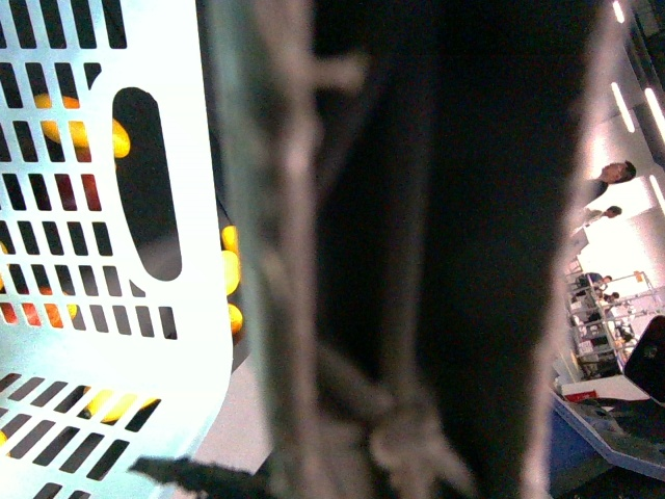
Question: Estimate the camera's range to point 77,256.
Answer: approximately 241 mm

